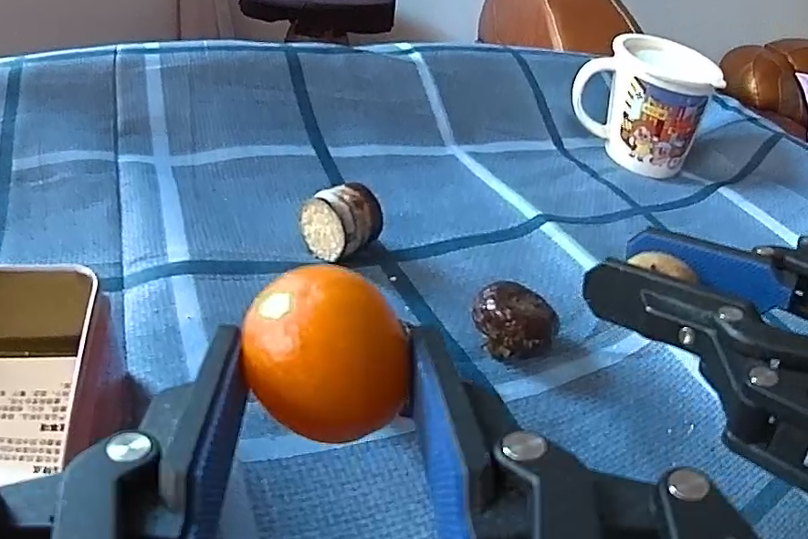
To drag a selection box from the center of the cartoon mug to the center of the dark wrinkled fruit @ (517,322) in top-origin pixel coordinates, would the y displacement be positive or negative?
positive
Does `assert z(the orange @ (324,347)) >= z(the cartoon mug)` pass, with z the distance along the camera's optical axis?
no
Cutting a taut straight cable from the camera to each object, which object, the dark wrinkled fruit @ (517,322) or the cartoon mug, gets the shorter cable?
the dark wrinkled fruit
If the camera moved only as far as the orange @ (324,347) is away, would it still fall short of the dark wrinkled fruit @ (517,322)?
yes
Held at the same distance in front of a wrist camera, which would block less of the view, the dark wrinkled fruit @ (517,322) or the cartoon mug?
the dark wrinkled fruit
Which image half, right or left, should the arm drop a lid in so it is on the other side from the cartoon mug?
left
